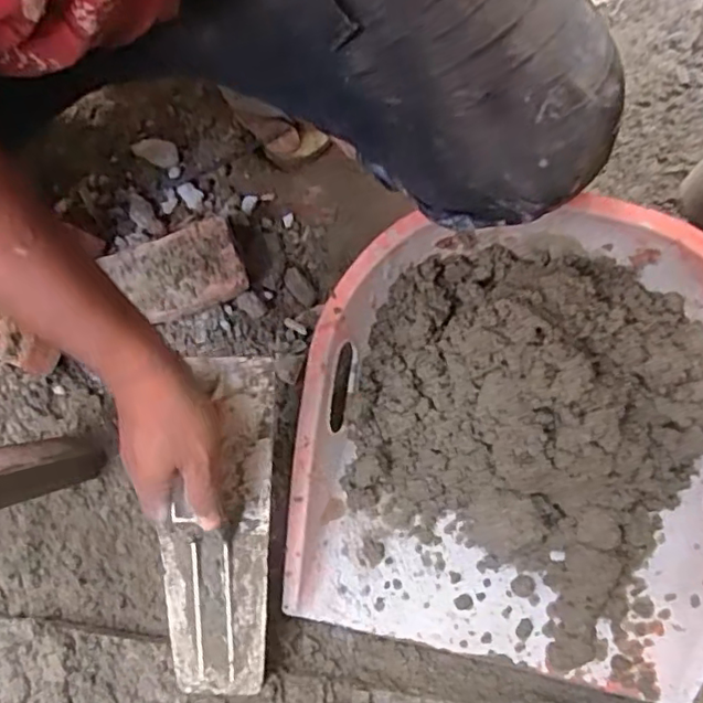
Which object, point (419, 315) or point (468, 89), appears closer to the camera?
point (468, 89)

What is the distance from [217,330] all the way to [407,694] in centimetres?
43.2

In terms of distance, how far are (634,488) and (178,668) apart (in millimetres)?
450

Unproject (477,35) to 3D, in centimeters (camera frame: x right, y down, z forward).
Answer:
(7.8, -18.6, 43.3)

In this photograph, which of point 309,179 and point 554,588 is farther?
point 309,179

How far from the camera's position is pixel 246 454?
0.536 m

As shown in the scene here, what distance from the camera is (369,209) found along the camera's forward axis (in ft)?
2.556

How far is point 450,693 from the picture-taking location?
55.3 cm

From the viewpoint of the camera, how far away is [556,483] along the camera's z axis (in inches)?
22.64

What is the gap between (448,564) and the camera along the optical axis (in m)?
0.602

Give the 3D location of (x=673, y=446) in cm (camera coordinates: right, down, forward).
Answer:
(29.3, 8.9, 57.4)

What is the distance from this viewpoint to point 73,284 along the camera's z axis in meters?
0.418

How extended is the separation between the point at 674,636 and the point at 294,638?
35.5 centimetres

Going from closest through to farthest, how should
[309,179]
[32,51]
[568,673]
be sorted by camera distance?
[32,51] < [568,673] < [309,179]

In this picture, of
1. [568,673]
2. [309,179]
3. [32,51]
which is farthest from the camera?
[309,179]

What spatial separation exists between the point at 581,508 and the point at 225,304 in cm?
43.3

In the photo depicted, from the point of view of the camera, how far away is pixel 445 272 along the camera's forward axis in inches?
25.69

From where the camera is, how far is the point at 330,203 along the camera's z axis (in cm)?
78.4

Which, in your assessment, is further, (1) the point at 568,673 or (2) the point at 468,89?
(1) the point at 568,673

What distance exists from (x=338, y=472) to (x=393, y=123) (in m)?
0.310

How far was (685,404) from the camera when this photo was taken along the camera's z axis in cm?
57.4

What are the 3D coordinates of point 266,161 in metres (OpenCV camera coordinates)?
(-0.096, -0.208, 0.794)

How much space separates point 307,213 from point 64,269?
1.300 feet
